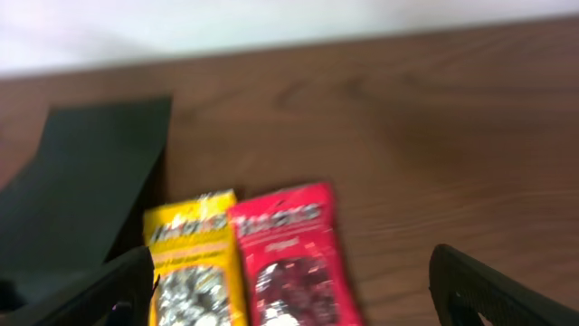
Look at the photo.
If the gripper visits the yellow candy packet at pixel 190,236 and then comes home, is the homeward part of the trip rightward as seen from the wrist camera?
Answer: yes
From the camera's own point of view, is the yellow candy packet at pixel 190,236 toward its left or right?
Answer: left
